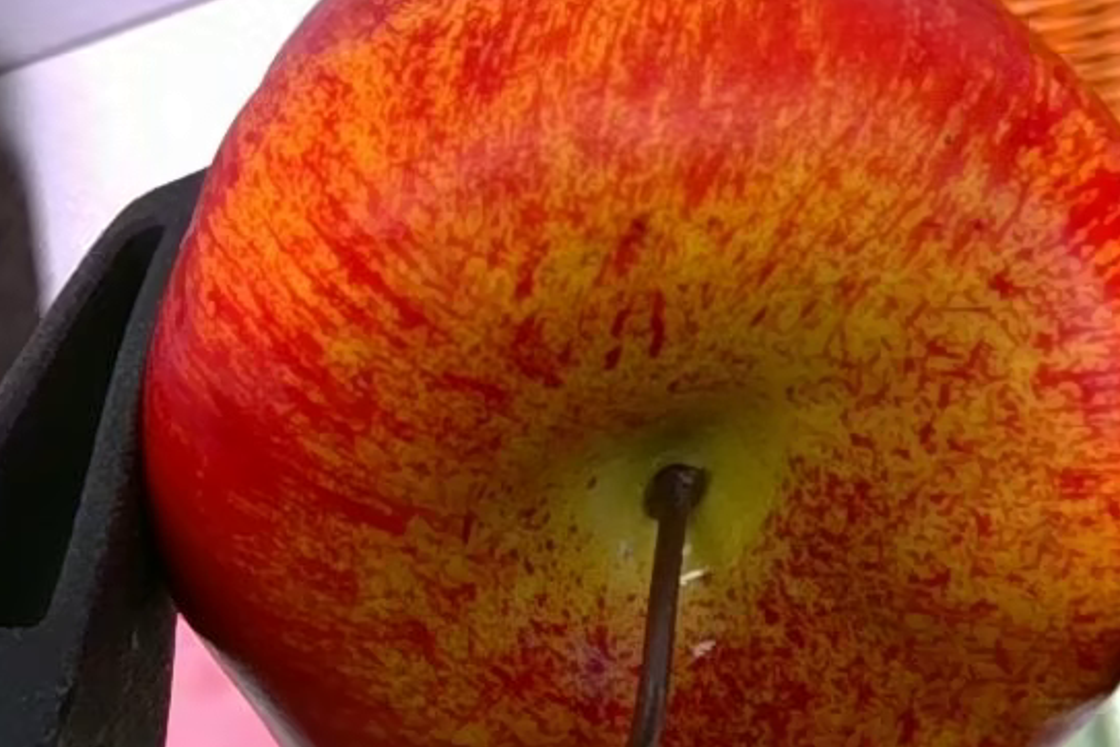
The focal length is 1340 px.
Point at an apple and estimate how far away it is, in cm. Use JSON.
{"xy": [679, 368], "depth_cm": 7.7}
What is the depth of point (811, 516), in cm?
8.3
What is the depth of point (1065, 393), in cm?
7.9
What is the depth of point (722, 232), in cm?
7.4
